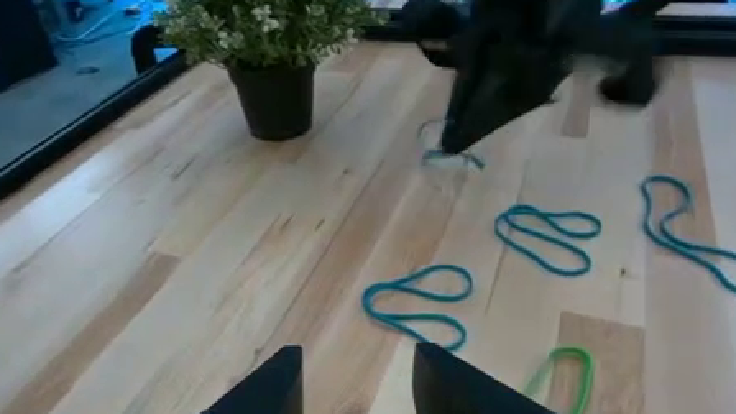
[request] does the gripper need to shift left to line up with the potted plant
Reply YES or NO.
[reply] YES
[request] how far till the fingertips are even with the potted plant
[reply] 0.345 m
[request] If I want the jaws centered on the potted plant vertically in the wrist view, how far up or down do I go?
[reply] up by 0.097 m
